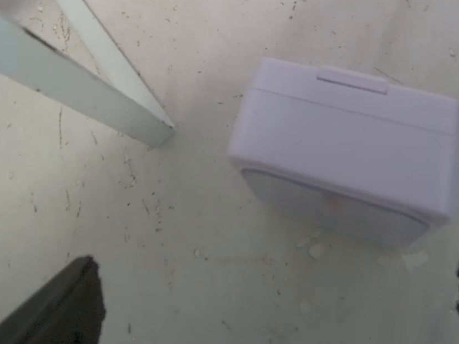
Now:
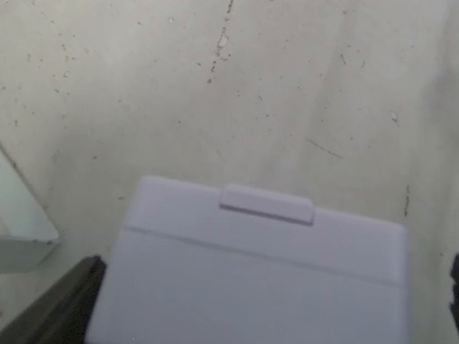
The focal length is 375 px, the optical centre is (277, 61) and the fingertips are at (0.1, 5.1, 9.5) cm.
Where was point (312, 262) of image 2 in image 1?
[386, 117]
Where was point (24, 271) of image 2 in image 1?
[151, 147]
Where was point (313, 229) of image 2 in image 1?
[387, 96]
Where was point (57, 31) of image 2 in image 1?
out of view
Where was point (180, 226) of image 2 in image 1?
[290, 89]
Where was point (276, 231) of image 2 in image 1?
[359, 96]
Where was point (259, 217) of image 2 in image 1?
[347, 87]
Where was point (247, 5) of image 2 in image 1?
out of view
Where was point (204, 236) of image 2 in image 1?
[308, 97]
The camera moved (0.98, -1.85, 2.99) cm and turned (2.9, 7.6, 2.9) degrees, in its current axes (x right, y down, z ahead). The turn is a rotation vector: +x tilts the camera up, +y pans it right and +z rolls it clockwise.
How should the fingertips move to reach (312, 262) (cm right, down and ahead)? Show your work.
Same point in image 1: (386, 117)
Lens distortion: small
Corrected for the turn = (386, 117) rotated by (-2.9, -7.6, -2.9) degrees = (338, 130)
Parallax in y = 130 − 262 = -132 px
Pixels from centre = 130 − 61 = 69 px
Depth = (focal length × move down − pixels from centre × move ahead) / parallax = (375 × (-1.85) − 69 × 2.99) / (-132) = (-693.75 − 206.31) / (-132) = -900.06 / (-132) = 6.8 cm
Right of the camera ≈ 0.6 cm
Down from the camera ≈ 3.4 cm
Offset = (right, down, depth) − fingertips = (0.6, 3.4, 6.8) − (0.1, 5.1, 9.5) = (0.5, -1.7, -2.7) cm
Between the fingers? no
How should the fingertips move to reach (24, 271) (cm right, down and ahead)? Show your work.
Same point in image 1: (151, 147)
Lens distortion: small
Corrected for the turn = (151, 147) rotated by (-2.9, -7.6, -2.9) degrees = (96, 181)
Parallax in y = 181 − 271 = -90 px
Pixels from centre = 181 − 61 = 120 px
Depth = (focal length × move down − pixels from centre × move ahead) / parallax = (375 × (-1.85) − 120 × 2.99) / (-90) = (-693.75 − 358.8) / (-90) = -1052.55 / (-90) = 11.7 cm
Right of the camera ≈ -7.9 cm
Down from the camera ≈ 6.1 cm
Offset = (right, down, depth) − fingertips = (-7.9, 6.1, 11.7) − (0.1, 5.1, 9.5) = (-8.0, 1.0, 2.2) cm
Between the fingers? no
